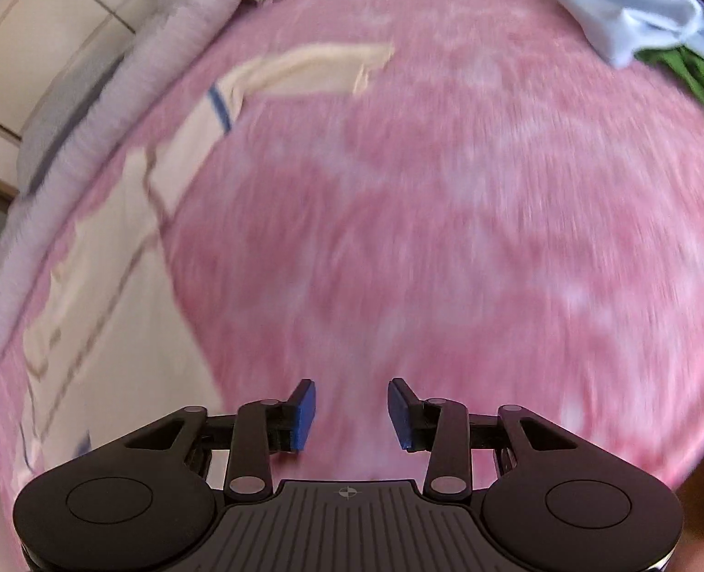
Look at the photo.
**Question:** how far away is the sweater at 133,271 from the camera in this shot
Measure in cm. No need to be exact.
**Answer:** 32

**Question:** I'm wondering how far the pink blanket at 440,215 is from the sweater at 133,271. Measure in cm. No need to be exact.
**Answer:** 32

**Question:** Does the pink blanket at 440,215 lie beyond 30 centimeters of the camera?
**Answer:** nope

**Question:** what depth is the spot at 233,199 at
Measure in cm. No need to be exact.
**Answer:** 30

